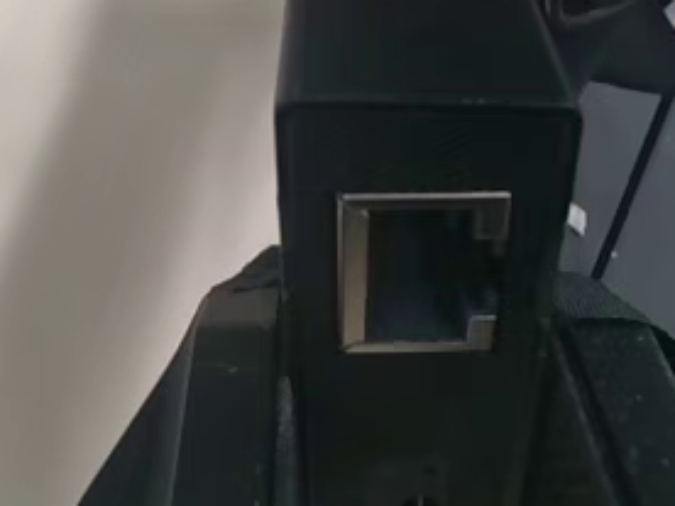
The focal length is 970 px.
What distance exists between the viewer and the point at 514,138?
0.065m

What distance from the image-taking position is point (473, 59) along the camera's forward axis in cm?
6.9

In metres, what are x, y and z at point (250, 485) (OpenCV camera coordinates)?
(-0.006, 0.015, 0.062)

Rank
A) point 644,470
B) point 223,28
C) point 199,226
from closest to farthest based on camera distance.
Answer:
point 644,470 < point 199,226 < point 223,28

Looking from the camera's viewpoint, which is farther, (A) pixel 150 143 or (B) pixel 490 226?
(A) pixel 150 143

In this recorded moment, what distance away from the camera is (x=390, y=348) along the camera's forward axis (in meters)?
0.073

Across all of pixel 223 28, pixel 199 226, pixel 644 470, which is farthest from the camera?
pixel 223 28

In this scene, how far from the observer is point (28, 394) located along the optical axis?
19.9 cm

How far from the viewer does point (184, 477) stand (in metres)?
0.063

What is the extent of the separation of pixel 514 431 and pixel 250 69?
0.808 feet

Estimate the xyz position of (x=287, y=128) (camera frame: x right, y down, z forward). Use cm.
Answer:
(-0.3, -0.9, 6.7)

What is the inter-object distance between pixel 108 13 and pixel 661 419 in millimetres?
262

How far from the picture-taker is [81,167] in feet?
0.815

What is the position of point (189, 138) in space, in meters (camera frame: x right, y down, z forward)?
(-0.042, -0.033, 0.273)

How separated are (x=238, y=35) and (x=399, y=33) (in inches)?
9.95

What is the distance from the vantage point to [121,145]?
0.851 ft

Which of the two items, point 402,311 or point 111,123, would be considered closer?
point 402,311

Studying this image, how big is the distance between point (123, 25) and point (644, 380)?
0.836 feet

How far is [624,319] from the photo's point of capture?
0.256ft

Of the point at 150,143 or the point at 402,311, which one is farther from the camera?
the point at 150,143

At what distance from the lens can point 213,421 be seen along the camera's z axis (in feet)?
0.221
